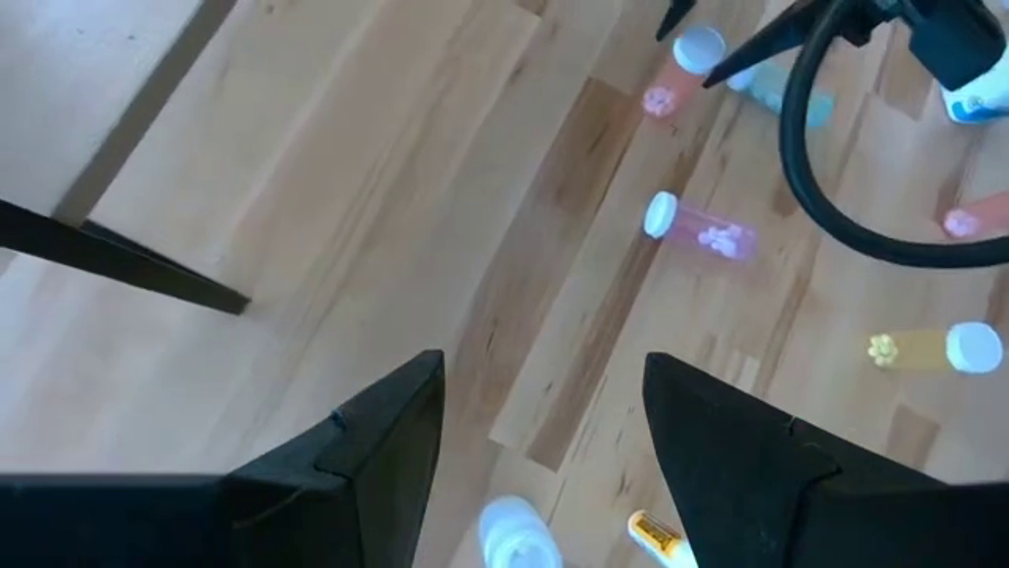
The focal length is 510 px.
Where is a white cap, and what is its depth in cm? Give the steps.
Pixel: (971, 338)
Opposite edges: (974, 322), (974, 373)
Size in the image = 373 - 322 = 51 px
Real size ≈ 2.6 cm
Distance from the camera = focal length × real size / size in the image = 510 × 2.6 / 51 = 26.0 cm
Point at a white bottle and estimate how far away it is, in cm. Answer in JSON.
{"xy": [516, 541], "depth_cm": 22.5}
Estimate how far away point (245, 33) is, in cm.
30.3
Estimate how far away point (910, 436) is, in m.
0.320
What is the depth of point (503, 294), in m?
0.300
